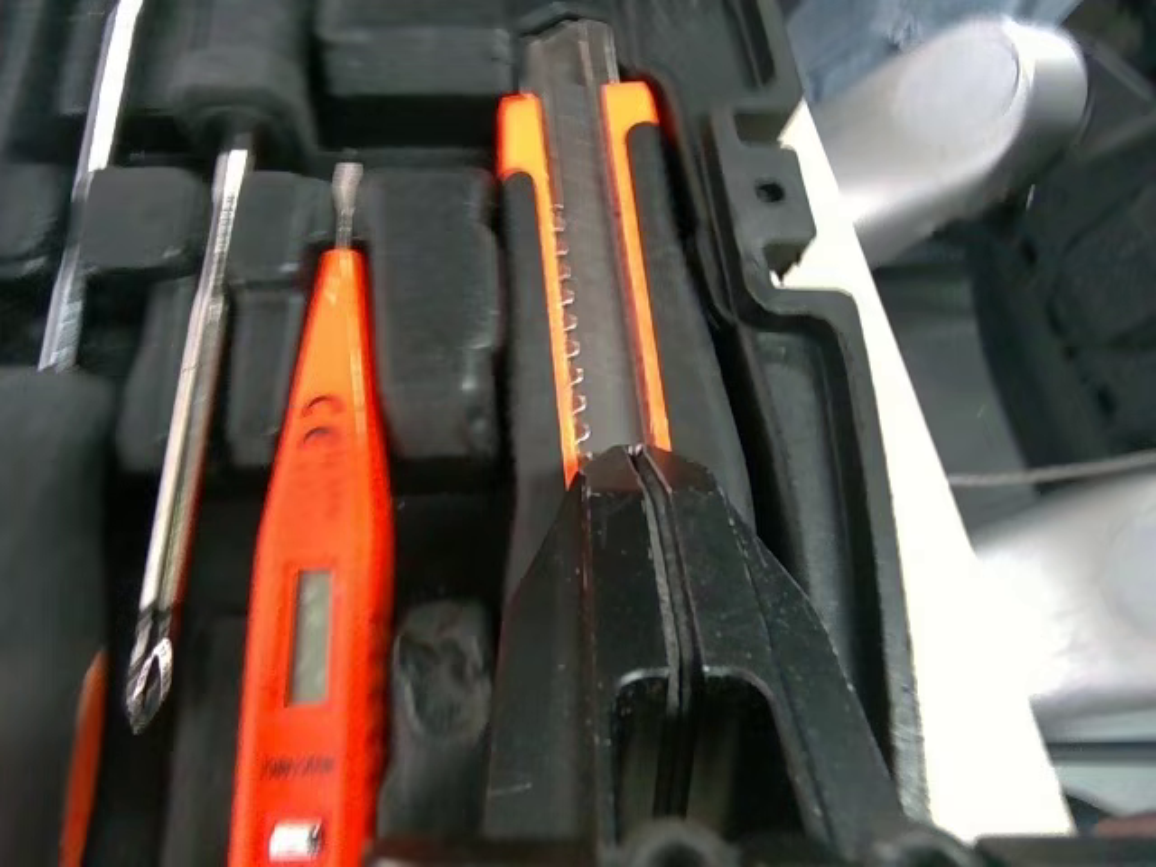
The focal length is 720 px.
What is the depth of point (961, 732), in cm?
11.1
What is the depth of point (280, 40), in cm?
12.4
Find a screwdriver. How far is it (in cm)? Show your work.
Location: (311, 750)
Edge pixels: (265, 512), (391, 523)
Size in the image = √((391 - 265)² + (523 - 512)²) = 126 px
Actual size ≈ 1.6 cm
Depth = focal length · actual size / size in the image = 720 · 1.6 / 126 = 9.1 cm
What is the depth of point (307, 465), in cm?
9.8
